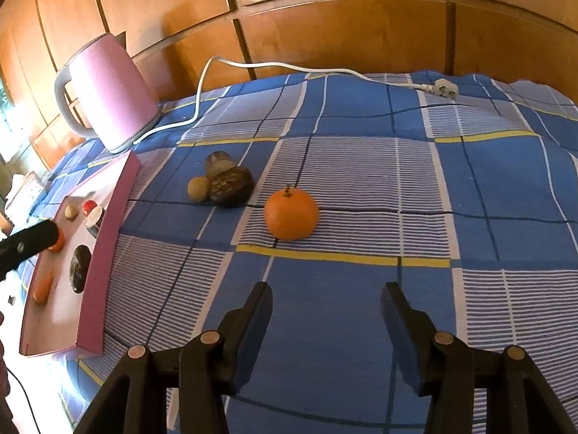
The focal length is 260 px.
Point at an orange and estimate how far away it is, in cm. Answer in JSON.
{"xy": [290, 210], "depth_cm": 17.9}
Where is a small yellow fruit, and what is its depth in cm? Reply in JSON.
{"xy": [199, 185], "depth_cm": 23.0}
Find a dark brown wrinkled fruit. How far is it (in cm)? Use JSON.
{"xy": [232, 187], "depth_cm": 22.0}
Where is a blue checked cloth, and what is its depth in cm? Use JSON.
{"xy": [515, 221], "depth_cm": 17.8}
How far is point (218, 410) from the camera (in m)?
0.047
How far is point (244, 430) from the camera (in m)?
0.105
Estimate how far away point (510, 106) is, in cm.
29.7
